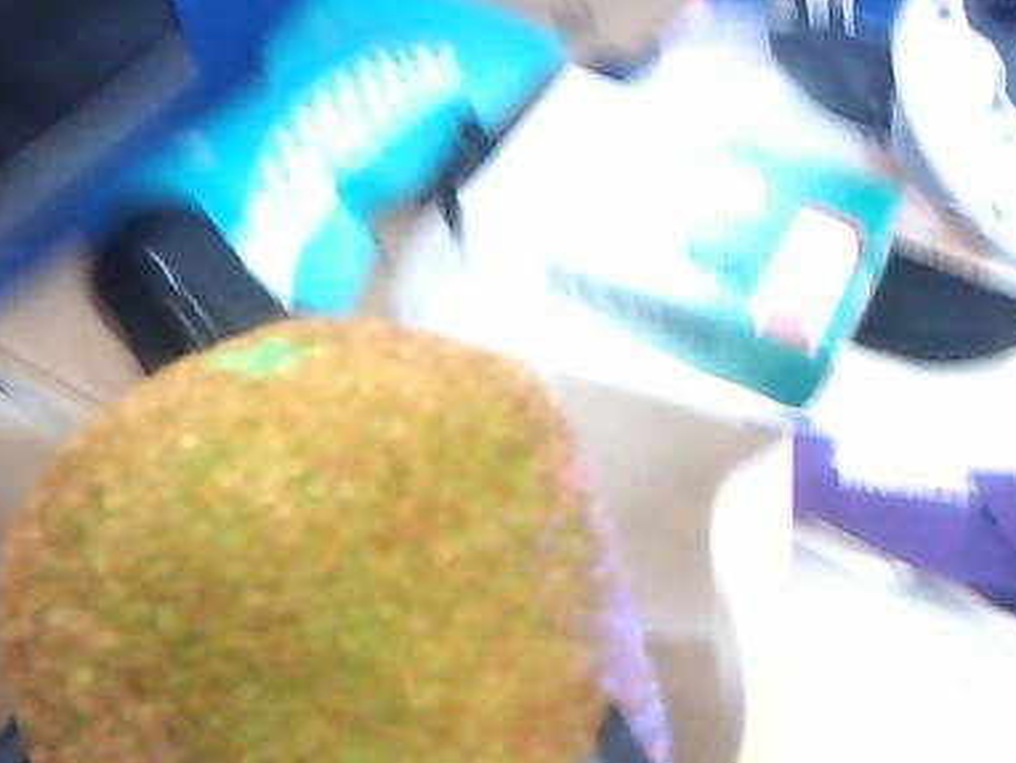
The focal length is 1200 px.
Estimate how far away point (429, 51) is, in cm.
63.3
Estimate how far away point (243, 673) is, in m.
0.076
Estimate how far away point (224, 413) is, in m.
0.082
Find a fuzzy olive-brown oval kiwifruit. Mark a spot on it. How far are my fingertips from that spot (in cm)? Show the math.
Where the fingertips would meet: at (322, 718), depth ≈ 9.5 cm
Fuzzy olive-brown oval kiwifruit: at (307, 604), depth ≈ 7.6 cm
Forward = object depth - fingertip depth = 7.6 - 9.5 = -1.9 cm
Right of the fingertips ≈ 0.1 cm
Down from the fingertips ≈ -1.5 cm
Total distance = √(forward² + right² + down²) = √((-1.9)² + 0.1² + (-1.5)²) = 2.4 cm
